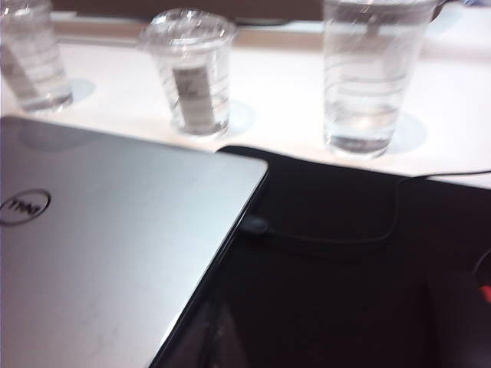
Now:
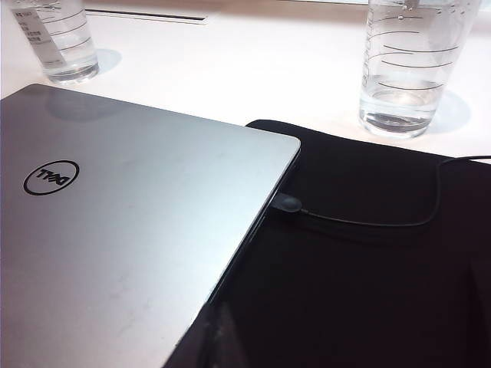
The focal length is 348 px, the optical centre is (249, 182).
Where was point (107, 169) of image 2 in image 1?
[79, 197]
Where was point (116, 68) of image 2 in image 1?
[90, 98]
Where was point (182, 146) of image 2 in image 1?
[154, 172]
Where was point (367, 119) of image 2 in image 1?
[331, 141]
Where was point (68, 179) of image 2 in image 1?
[39, 209]
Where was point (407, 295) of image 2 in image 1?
[368, 308]
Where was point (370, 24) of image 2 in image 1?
[327, 56]
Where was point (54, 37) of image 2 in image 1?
[28, 70]
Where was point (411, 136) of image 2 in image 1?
[372, 156]
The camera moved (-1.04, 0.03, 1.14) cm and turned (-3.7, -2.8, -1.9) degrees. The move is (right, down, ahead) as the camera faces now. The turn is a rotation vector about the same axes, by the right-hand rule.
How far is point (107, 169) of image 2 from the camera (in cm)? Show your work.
Match in image 1: (79, 197)
Lens distortion: small
With the camera's turn undone = (79, 197) rotated by (3.7, 2.8, 1.9) degrees = (100, 169)
Shift in x = 100 - 107 = -7 px, too small to triangulate
Depth by eye ≈ 26.9 cm
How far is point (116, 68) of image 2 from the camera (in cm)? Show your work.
Match in image 1: (90, 98)
Lens distortion: small
With the camera's turn undone = (90, 98) rotated by (3.7, 2.8, 1.9) degrees = (111, 71)
Shift in x = 111 - 116 = -5 px, too small to triangulate
Depth by eye ≈ 46.8 cm
